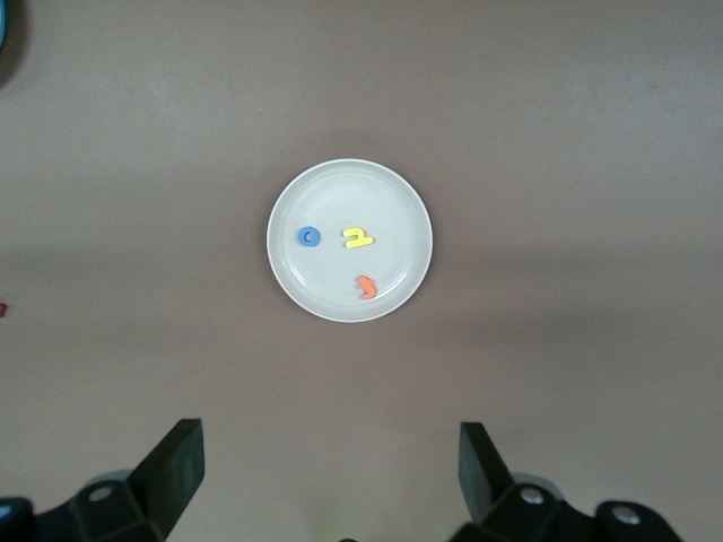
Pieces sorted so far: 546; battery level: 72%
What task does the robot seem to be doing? It seems to be picking up or placing small colourful pieces on a plate.
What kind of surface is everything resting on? A plain greyish-brown surface
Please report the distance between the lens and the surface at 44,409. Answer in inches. 24.0
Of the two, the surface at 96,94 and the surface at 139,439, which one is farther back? surface at 139,439
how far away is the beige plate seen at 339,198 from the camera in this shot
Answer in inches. 20.9
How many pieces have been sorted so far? 546 pieces
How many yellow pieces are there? One
